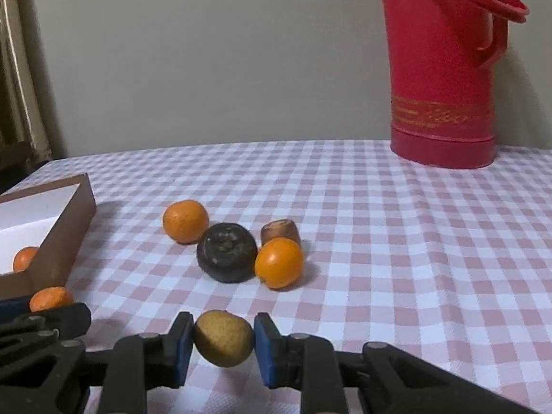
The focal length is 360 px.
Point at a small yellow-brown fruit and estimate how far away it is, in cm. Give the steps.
Pixel: (223, 338)
Edge pixels: (212, 363), (233, 315)
Size in pixels = sqrt((233 - 212)**2 + (363 - 315)**2) = 52 px
True size ~ 2.0 cm
Distance = focal length * true size / size in pixels = 360 * 2.0 / 52 = 13.8 cm
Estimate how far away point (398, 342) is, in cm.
17.0
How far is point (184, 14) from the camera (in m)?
0.522
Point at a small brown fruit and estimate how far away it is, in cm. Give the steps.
Pixel: (284, 228)
Edge pixels: (260, 232), (298, 231)
Size in pixels = sqrt((298 - 260)**2 + (232 - 231)**2) = 38 px
True size ~ 2.6 cm
Distance = focal length * true size / size in pixels = 360 * 2.6 / 38 = 24.6 cm
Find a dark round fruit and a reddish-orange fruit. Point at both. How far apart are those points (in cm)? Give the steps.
Dark round fruit: at (226, 251), depth ~ 24.2 cm
Reddish-orange fruit: at (185, 219), depth ~ 29.0 cm
Difference across the image ~ 4.0 cm
Depth difference = 29.0 - 24.2 = 4.8 cm
Distance = sqrt(difference across the image**2 + depth difference**2) = sqrt(4.0**2 + 4.8**2) = 6.2 cm
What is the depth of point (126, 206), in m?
0.404
